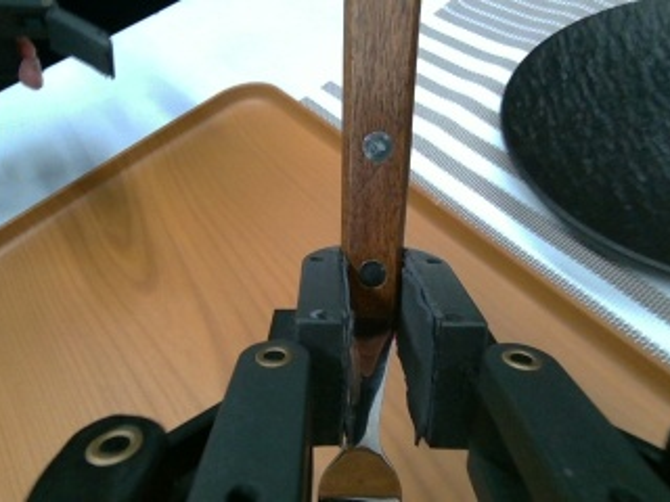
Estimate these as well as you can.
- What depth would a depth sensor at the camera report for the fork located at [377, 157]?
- Roughly 8.2 centimetres from the viewpoint.
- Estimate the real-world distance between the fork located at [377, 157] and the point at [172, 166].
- It comes to 26.0 centimetres.
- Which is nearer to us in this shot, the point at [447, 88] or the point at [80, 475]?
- The point at [80, 475], by the look of it.
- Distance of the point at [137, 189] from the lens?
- 30.2 centimetres, roughly.
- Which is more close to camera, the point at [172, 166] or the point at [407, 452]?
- That would be the point at [407, 452].
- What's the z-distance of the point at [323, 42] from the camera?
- It's roughly 36.8 centimetres from the lens.
